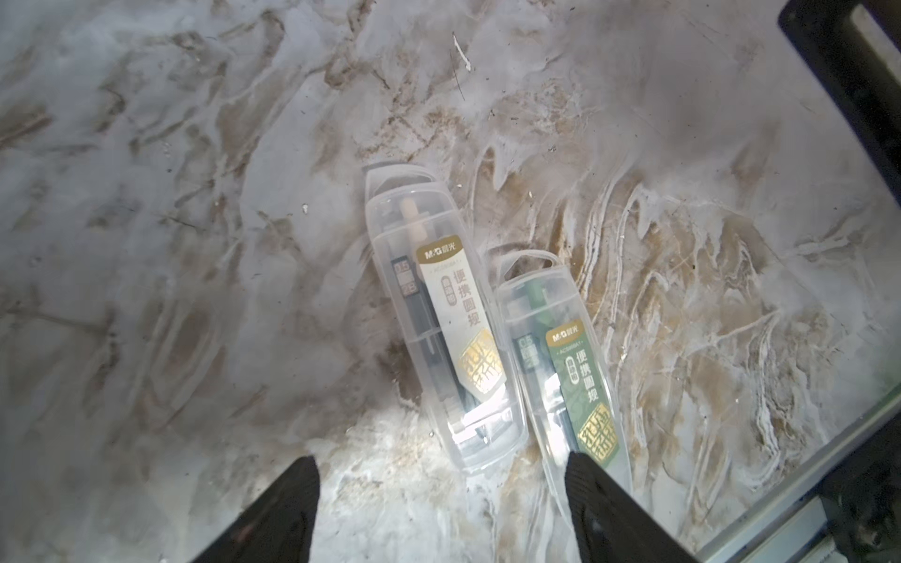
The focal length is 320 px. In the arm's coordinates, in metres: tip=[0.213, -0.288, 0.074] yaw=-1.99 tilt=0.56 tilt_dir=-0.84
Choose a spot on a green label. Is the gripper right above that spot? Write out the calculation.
Green label: pixel (568, 338)
Going straight down, the gripper lands at: (412, 405)
Offset right in the image ≈ 0.075 m
Offset up in the image ≈ 0.030 m
Image right, in the arm's axes = (cos(yaw), sin(yaw)) = (cos(-1.99), sin(-1.99)) = (-0.407, -0.913)
Image up, in the arm's axes = (-sin(yaw), cos(yaw)) = (0.913, -0.407)
Move = offset right × image right + offset up × image up = 0.075 × (-0.407, -0.913) + 0.030 × (0.913, -0.407) = (-0.003, -0.081) m
Target = tip + move = (0.213, -0.288) + (-0.003, -0.081) = (0.210, -0.369) m
Length of the move = √((-0.003)² + (-0.081)²) = 0.081 m
Lined up (within 0.02 m)? 0.081 ≥ 0.02, so no
